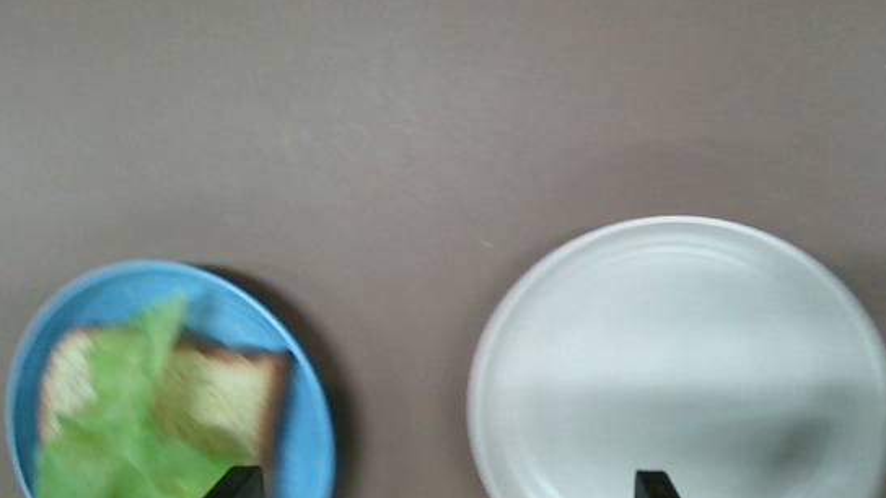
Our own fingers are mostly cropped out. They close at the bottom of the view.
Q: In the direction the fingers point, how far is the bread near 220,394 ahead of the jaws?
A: 173 millimeters
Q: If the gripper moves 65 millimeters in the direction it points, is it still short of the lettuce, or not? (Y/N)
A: Y
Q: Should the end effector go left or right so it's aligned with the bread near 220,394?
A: left
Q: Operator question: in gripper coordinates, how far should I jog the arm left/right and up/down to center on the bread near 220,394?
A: left: 137 millimeters / down: 36 millimeters
